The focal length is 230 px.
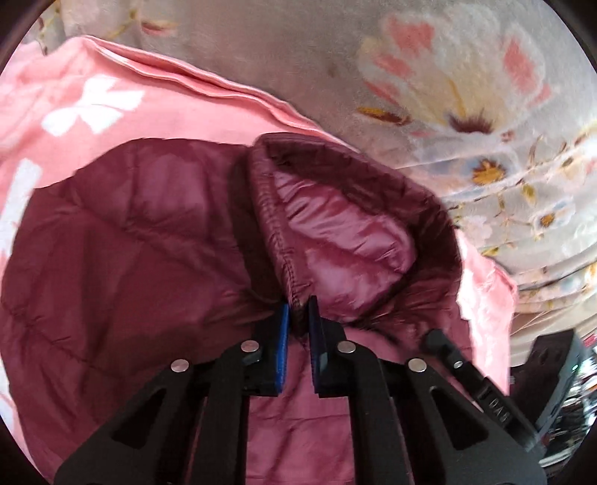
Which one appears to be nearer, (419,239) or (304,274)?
(304,274)

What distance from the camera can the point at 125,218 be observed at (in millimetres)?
118

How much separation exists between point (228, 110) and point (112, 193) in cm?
15.2

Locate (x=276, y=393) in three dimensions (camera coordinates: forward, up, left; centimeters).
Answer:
(6.5, -5.1, 0.7)

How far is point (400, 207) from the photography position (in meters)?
0.209

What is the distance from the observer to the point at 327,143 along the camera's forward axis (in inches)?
6.54

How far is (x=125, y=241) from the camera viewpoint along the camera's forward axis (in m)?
0.115

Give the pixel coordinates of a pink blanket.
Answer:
(93, 111)

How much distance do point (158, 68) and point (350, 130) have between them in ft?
0.759

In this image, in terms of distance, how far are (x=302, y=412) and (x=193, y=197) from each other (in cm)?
15.4

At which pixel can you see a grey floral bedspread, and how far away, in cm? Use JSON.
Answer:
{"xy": [428, 74], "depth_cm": 13.3}

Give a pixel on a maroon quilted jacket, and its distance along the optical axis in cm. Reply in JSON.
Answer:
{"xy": [130, 242], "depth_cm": 11.7}

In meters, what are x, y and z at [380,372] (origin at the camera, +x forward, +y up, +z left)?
(0.061, -0.042, -0.026)

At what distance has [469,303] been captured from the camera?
1.210 ft

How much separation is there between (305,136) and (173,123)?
12.9cm

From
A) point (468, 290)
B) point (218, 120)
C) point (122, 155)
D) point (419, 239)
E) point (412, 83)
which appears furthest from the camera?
point (468, 290)

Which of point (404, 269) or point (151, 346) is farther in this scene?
point (404, 269)

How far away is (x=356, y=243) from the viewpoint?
0.203 meters

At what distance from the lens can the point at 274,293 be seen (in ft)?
0.446

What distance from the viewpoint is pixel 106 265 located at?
0.337ft
